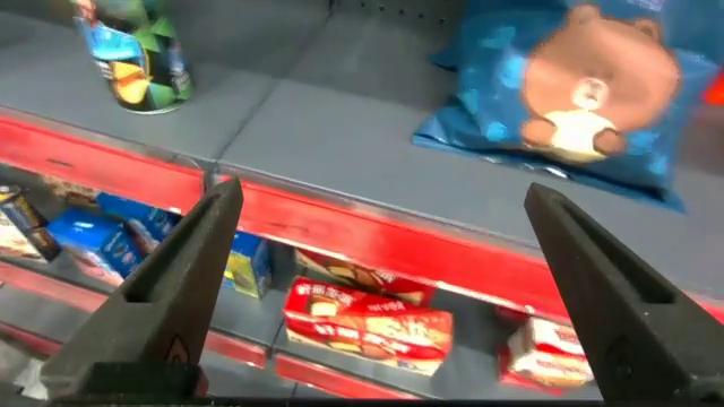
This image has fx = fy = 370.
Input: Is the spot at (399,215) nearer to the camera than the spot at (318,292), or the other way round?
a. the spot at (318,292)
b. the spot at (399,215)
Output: b
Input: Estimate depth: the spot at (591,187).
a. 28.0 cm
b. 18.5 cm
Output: a
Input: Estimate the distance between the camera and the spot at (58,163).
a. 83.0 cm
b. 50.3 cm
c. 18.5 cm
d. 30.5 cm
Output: d
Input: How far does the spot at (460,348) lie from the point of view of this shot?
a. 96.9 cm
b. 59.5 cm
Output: b
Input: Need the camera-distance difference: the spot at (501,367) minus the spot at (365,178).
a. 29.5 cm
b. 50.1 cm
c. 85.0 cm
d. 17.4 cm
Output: a
